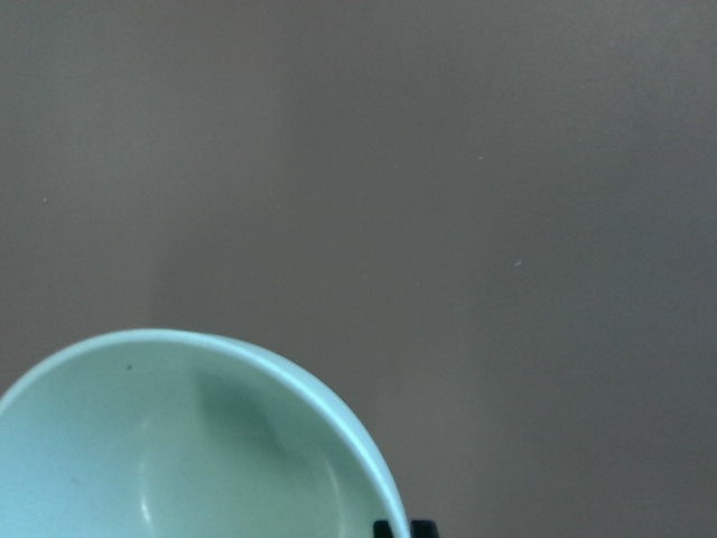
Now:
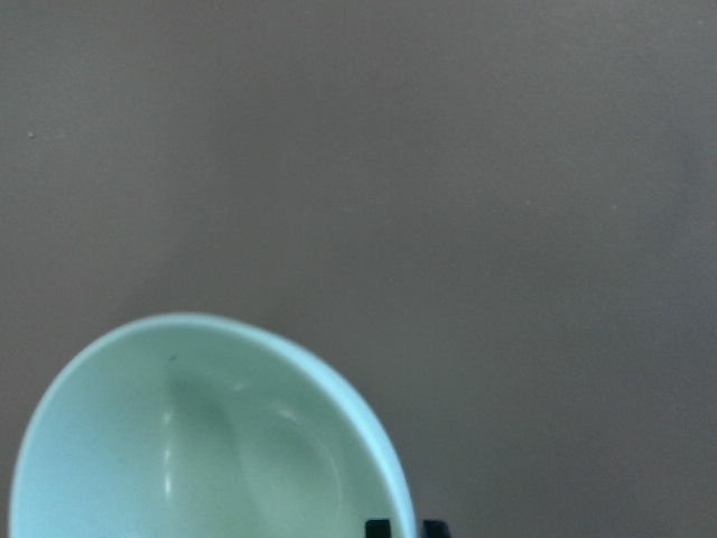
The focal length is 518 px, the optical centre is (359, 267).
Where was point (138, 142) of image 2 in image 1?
[112, 208]
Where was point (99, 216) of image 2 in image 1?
[85, 261]
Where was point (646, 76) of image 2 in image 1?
[441, 188]
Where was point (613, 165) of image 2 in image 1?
[416, 250]
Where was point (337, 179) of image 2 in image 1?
[242, 246]
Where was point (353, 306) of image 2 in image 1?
[248, 337]
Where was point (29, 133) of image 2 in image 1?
[38, 195]
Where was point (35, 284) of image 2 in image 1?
[41, 307]
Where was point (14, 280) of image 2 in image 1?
[27, 303]
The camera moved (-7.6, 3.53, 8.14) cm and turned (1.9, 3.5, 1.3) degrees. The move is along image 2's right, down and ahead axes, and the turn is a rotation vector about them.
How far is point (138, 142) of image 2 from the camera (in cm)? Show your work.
Match in image 1: (112, 208)
Lens distortion: small
Without the rotation = (112, 208) rotated by (-1.9, -3.5, -1.3) degrees = (72, 230)
Shift in y = 230 - 142 = 88 px
Pixels from centre = 230 - 267 = -37 px
Depth = (focal length × move down - pixels from centre × move ahead) / shift = (518 × 3.53 - (-37) × 8.14) / 88 = (1828.54 - (-301.18)) / 88 = 2129.72 / 88 = 24.2 cm
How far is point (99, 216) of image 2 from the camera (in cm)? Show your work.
Match in image 1: (85, 261)
Lens distortion: small
Without the rotation = (85, 261) rotated by (-1.9, -3.5, -1.3) degrees = (43, 285)
Shift in y = 285 - 216 = 69 px
Pixels from centre = 285 - 267 = 18 px
Depth = (focal length × move down - pixels from centre × move ahead) / shift = (518 × 3.53 - 18 × 8.14) / 69 = (1828.54 - 146.52) / 69 = 1682.02 / 69 = 24.4 cm
